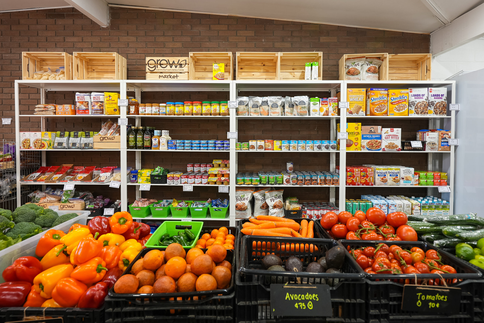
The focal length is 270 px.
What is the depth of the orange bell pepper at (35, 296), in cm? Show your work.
Edge pixels: (33, 285), (24, 306)
Physical span ≈ 11.1 cm
Span in the image = √((33 − 24)² + (306 − 285)²) = 23 px
Depth = focal length × physical span / span in the image = 270 × 11.1 / 23 = 130.3 cm
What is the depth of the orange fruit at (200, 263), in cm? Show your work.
Edge pixels: (190, 265), (213, 265)
Physical span ≈ 10.9 cm
Span in the image = 213 − 190 = 23 px
Depth = focal length × physical span / span in the image = 270 × 10.9 / 23 = 128.0 cm
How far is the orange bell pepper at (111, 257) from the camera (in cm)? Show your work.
Edge pixels: (104, 246), (117, 265)
Physical span ≈ 12.7 cm
Span in the image = √((117 − 104)² + (265 − 246)²) = 23 px
Depth = focal length × physical span / span in the image = 270 × 12.7 / 23 = 149.1 cm
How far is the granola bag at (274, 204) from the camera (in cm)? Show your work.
Edge pixels: (274, 190), (274, 216)
Physical span ≈ 35.1 cm
Span in the image = 216 − 190 = 26 px
Depth = focal length × physical span / span in the image = 270 × 35.1 / 26 = 364.5 cm
